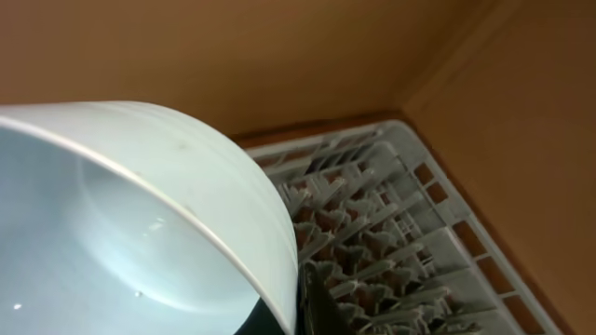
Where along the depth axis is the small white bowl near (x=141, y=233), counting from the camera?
Approximately 13.5 centimeters
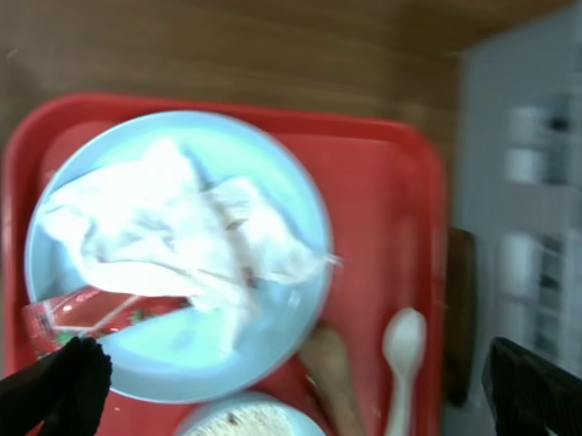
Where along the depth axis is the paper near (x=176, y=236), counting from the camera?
Approximately 26.3 centimeters
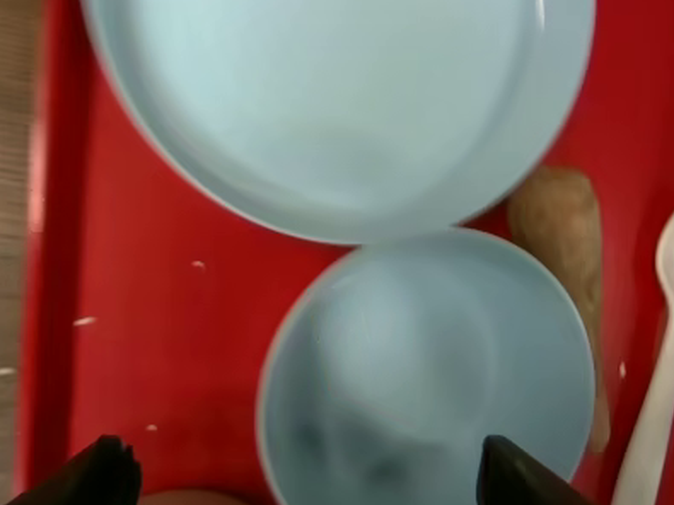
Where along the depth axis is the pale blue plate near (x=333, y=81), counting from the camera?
Approximately 21.4 centimeters
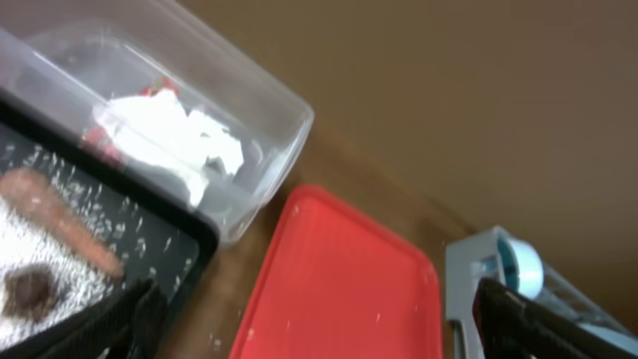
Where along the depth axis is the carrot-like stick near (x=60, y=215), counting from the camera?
Approximately 27.7 centimeters
